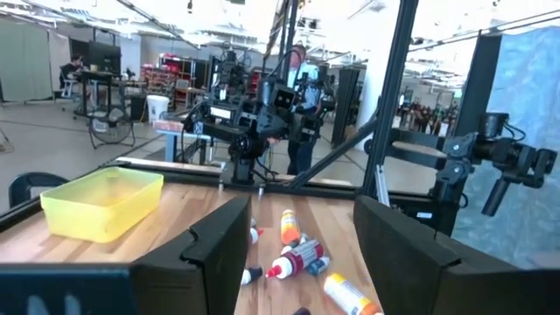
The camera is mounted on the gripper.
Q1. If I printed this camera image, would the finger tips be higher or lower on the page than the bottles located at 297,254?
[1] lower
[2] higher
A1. [2] higher

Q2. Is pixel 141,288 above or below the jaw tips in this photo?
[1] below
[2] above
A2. [1] below

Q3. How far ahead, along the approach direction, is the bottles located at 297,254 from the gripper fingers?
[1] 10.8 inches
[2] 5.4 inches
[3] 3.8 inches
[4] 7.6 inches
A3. [1] 10.8 inches

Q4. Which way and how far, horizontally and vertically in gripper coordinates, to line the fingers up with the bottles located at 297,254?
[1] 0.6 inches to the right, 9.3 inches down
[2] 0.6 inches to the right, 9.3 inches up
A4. [1] 0.6 inches to the right, 9.3 inches down

